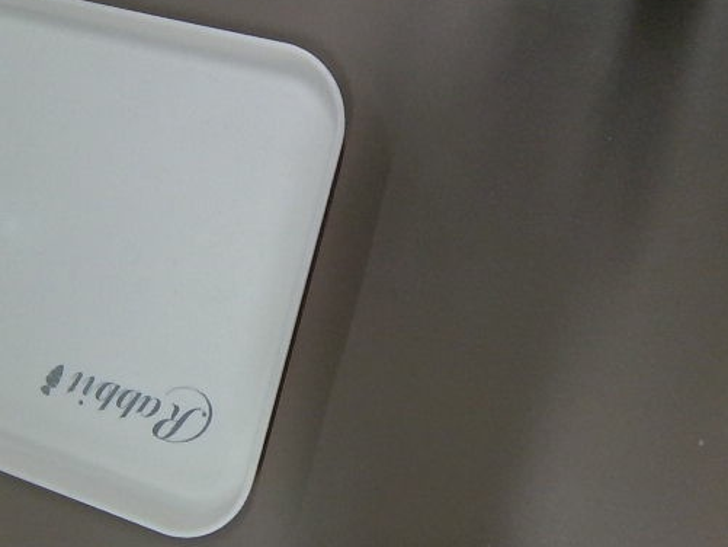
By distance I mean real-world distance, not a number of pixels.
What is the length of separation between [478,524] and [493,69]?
193 millimetres

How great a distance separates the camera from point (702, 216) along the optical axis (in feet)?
0.885

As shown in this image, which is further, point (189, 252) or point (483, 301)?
point (189, 252)

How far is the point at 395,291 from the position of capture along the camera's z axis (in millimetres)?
293

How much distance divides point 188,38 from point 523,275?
0.188m

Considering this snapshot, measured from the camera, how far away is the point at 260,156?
12.02 inches

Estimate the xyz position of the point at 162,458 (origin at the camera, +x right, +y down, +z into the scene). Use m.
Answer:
(-0.095, 0.087, 0.312)

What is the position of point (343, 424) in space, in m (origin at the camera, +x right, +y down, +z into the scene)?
(-0.009, 0.067, 0.297)

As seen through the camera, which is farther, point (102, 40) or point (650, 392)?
point (102, 40)

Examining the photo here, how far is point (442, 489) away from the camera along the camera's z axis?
28.8cm

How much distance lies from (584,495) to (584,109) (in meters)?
0.158

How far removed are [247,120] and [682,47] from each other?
18.5 cm

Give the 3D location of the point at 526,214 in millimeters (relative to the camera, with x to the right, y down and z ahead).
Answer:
(68, -25, 283)

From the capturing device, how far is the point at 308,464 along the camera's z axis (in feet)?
0.984

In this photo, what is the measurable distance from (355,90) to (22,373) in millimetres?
212

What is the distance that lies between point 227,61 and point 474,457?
208mm

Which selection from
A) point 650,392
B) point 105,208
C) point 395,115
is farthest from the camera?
point 105,208

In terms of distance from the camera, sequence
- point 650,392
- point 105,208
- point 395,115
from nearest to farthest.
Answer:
point 650,392 → point 395,115 → point 105,208

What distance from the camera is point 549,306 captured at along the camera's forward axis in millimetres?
280

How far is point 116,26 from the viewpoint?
1.050 ft

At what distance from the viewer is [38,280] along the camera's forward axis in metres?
0.327

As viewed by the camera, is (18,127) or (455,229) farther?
(18,127)

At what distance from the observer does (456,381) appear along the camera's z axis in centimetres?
28.8
